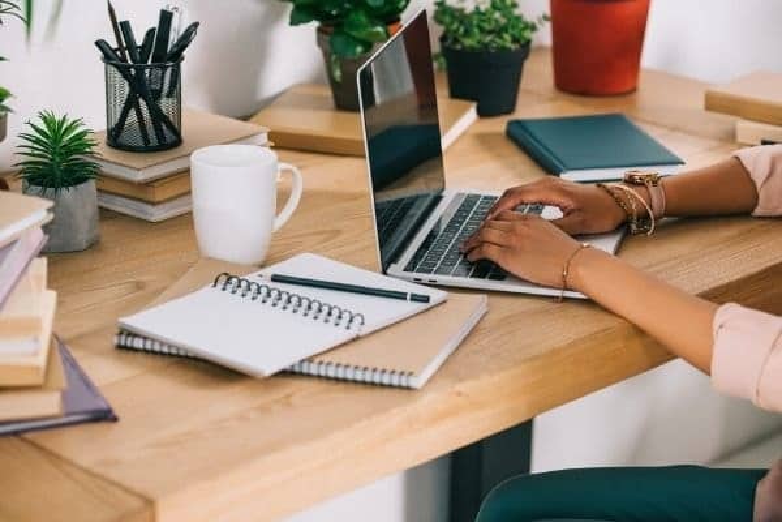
Along the viewing direction, how far away is the pen at (351, 289)? No need to be exact. 1.5 metres
Estimate the physical length of the white book at (275, 316) from the picture. No need to be exact. 0.2 metres
Which is nearer in depth, the laptop at (422, 175) or the brown notebook at (361, 354)? the brown notebook
Can you tell how far the white book at (275, 316) is from the camera? No need to be exact. 1.4 metres
